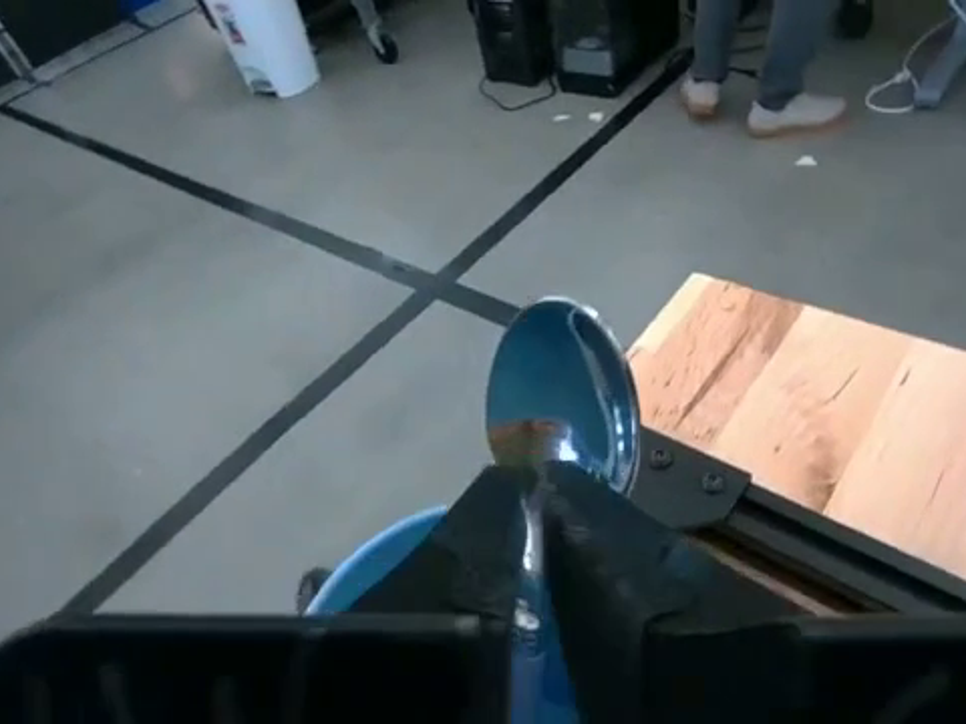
[request] How do I get my jaws over to the spoon at x=566, y=411? Need all three directions.
[reply] right: 0.007m; up: 0.005m; forward: 0.016m
